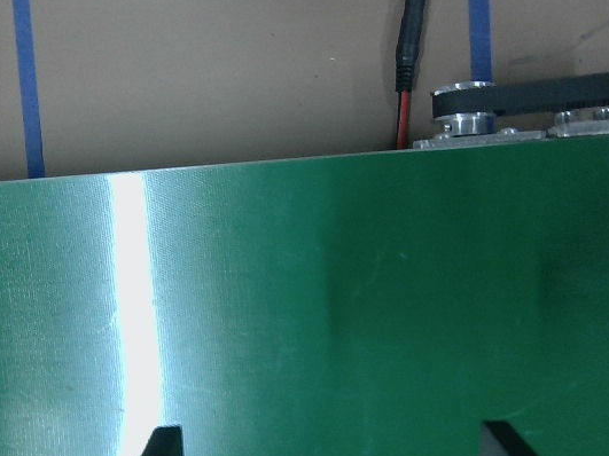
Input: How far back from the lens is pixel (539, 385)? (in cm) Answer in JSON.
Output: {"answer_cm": 21.0}
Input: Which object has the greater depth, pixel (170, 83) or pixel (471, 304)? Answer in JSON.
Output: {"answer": "pixel (170, 83)"}
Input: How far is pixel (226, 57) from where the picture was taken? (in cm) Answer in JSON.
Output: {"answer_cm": 28.1}
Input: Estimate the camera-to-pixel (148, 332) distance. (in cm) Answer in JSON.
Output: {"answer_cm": 22.7}
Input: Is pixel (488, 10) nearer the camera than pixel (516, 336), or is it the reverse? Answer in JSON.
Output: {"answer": "pixel (516, 336)"}
